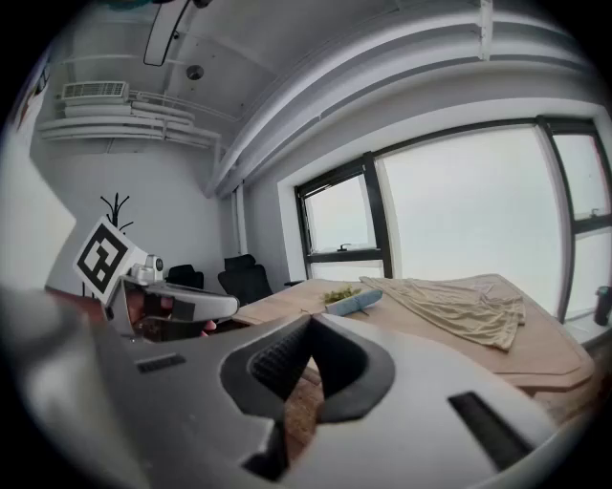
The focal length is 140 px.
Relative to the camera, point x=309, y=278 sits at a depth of 1.7 metres.
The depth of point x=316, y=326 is 0.1 metres.
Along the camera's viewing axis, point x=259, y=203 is 1.8 metres out.
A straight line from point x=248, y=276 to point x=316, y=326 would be 1.5 metres long.
